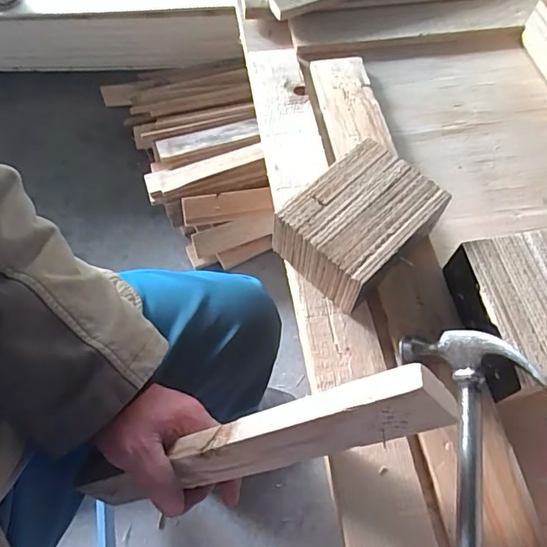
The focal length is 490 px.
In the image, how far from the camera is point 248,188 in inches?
44.41

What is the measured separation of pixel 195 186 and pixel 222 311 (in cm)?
62.6

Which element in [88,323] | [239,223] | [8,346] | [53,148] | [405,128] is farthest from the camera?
[53,148]

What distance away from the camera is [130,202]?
1252 mm

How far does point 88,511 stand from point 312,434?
766 millimetres

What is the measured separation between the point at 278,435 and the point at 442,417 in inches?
4.25

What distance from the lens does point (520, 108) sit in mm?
565

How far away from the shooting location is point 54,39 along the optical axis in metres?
1.228

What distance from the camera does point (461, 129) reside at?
1.789ft

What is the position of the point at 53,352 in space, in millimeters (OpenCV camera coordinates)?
(-163, 57, 369)

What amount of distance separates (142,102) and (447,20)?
36.37 inches

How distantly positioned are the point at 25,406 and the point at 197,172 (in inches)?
32.35

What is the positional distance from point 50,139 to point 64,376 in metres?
1.064

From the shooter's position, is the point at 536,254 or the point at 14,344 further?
the point at 536,254

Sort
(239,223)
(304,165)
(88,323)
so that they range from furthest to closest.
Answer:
(239,223)
(304,165)
(88,323)

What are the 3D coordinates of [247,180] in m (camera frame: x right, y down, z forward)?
(-0.061, -0.219, 1.135)

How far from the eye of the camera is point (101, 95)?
4.386ft

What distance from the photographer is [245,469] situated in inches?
15.57

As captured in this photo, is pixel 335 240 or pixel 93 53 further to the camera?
pixel 93 53

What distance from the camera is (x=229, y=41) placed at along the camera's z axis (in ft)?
4.298

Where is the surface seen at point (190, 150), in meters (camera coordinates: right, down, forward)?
(-0.200, -0.298, 1.159)

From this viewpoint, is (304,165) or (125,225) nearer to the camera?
(304,165)

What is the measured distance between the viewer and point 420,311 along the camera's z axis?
1.385ft
